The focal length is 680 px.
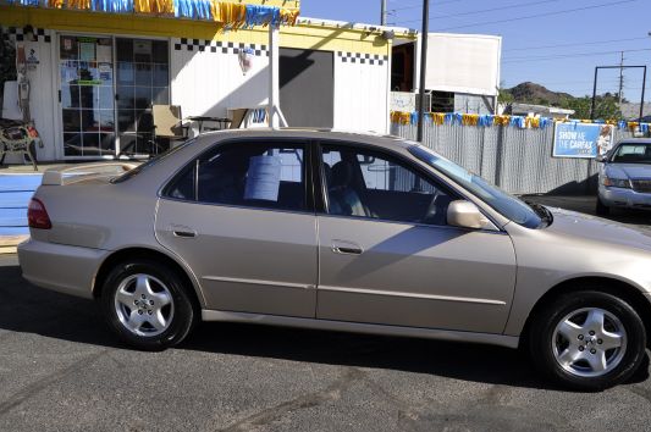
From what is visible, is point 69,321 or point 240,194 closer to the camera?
point 240,194

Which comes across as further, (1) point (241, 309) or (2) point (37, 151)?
(2) point (37, 151)

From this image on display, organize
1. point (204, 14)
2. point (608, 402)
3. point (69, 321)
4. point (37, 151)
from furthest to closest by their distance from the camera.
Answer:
1. point (37, 151)
2. point (204, 14)
3. point (69, 321)
4. point (608, 402)

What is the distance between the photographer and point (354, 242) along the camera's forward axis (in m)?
4.37

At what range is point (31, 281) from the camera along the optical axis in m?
5.11

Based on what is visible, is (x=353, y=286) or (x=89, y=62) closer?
(x=353, y=286)

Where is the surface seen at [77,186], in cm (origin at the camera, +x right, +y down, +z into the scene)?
(-185, -22, 515)

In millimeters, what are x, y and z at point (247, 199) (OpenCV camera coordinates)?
(-536, -113, 4683)

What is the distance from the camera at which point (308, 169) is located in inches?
183

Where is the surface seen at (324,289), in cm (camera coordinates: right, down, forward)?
(-1, 48, 444)

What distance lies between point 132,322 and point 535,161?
1450 centimetres

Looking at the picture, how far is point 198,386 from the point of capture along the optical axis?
4.26 meters

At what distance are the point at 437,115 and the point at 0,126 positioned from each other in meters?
9.28

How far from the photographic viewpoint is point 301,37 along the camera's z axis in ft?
44.3

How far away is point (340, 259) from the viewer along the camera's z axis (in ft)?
14.4

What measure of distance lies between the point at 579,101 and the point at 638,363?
254 ft

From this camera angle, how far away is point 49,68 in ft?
37.7

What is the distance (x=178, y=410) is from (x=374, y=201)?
181 cm

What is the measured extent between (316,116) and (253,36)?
216 cm

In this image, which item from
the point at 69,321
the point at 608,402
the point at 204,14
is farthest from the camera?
the point at 204,14

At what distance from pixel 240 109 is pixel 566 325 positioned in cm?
870

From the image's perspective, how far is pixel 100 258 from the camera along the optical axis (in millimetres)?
4802

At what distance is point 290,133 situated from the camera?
4.79 m
